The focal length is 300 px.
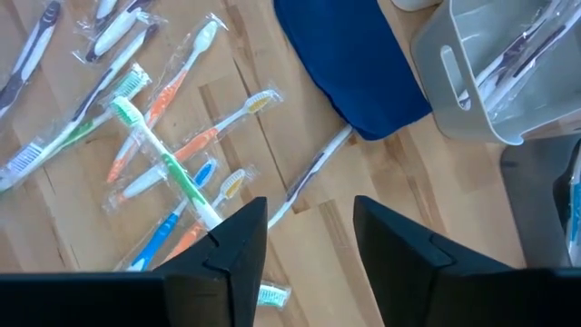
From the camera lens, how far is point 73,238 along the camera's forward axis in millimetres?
285

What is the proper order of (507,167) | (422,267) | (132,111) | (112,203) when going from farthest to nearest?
(507,167) > (112,203) > (132,111) > (422,267)

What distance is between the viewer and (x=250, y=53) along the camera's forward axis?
296 mm

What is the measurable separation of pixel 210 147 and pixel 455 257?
0.258m

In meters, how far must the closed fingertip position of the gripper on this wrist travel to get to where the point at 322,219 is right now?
0.201

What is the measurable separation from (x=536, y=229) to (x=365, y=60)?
0.259 metres

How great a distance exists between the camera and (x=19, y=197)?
0.281 m

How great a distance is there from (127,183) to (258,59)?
0.583ft

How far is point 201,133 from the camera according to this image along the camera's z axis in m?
0.293

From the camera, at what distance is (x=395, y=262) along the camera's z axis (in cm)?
7.5

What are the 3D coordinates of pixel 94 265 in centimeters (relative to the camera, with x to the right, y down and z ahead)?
(-19.1, 10.3, 28.7)

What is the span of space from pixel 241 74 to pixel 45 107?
19.1 cm

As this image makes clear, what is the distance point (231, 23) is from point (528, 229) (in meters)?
0.381

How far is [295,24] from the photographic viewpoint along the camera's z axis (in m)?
0.297

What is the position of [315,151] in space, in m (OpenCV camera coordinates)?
(0.027, -0.010, 0.302)

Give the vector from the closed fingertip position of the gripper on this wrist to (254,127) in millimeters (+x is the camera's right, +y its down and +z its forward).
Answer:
(-45, -52, 188)

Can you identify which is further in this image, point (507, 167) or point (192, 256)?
point (507, 167)

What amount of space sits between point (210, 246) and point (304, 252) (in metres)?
0.249

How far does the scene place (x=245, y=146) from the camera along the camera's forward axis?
296 millimetres

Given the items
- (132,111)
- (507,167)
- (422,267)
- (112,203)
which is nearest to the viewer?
(422,267)

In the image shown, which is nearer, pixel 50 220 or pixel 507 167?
pixel 50 220

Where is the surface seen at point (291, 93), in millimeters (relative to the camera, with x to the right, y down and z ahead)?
(3, -68, 299)

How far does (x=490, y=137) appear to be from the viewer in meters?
0.241

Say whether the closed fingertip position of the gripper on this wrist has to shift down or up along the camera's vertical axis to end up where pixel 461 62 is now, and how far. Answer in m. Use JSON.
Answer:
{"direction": "up", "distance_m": 0.097}

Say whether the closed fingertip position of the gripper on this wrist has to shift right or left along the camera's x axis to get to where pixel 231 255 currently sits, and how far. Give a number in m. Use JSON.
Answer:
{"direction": "left", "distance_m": 0.023}

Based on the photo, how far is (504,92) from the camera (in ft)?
0.938
